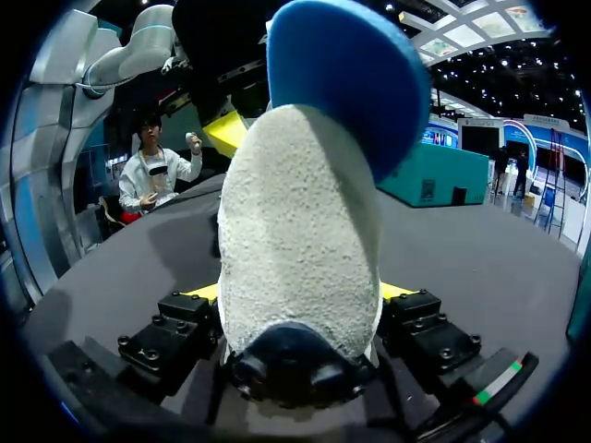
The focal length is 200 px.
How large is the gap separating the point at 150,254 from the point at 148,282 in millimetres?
71

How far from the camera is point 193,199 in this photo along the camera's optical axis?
473 mm

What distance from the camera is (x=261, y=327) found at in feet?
0.18

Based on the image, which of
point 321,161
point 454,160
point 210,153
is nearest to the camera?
point 321,161

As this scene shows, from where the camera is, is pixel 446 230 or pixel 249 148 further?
pixel 446 230

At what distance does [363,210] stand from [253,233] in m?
0.04

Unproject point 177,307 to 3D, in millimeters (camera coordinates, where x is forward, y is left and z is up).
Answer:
(62, 50, -39)

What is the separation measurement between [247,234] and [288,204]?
0.02m

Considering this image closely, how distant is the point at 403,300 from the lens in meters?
0.07

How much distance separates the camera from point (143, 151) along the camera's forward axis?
962mm

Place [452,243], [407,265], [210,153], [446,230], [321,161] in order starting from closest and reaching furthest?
[321,161] < [407,265] < [452,243] < [446,230] < [210,153]

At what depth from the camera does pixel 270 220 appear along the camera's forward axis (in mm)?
60

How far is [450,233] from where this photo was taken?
249mm

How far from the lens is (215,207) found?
40.1cm

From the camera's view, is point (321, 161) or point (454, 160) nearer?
point (321, 161)

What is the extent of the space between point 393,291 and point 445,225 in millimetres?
284

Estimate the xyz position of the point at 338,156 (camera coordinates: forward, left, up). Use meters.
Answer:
(0.060, -0.012, 0.018)

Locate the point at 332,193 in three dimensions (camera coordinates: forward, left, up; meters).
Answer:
(0.060, -0.010, 0.006)

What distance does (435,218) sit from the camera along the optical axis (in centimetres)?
30.9

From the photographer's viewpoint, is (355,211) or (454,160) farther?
(454,160)

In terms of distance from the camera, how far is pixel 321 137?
0.196 ft

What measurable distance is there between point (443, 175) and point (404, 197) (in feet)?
0.35

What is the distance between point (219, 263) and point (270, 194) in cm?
17.5
